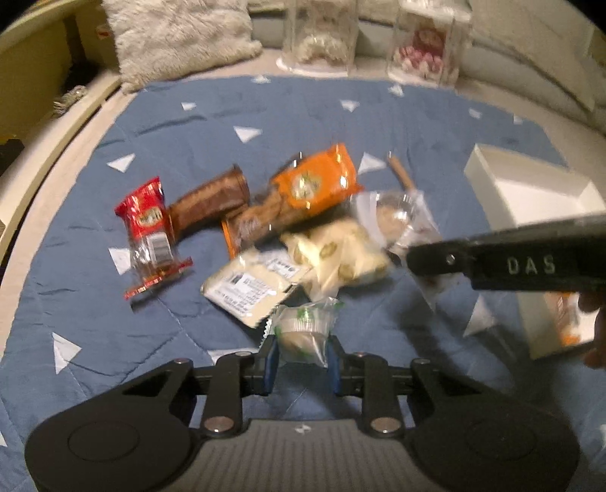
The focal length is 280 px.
Compute the depth of the surface at column 82, row 208 in camera coordinates. Answer in centimetres. Roughly is fine. Return JSON. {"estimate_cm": 25}
I'm checking: the surface at column 481, row 344 further than 10 cm from the camera? Return JSON. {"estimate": true}
What's the z-distance of the surface at column 70, row 361 from the camera (centimetres)? Roughly is fine. Return JSON. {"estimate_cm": 17}
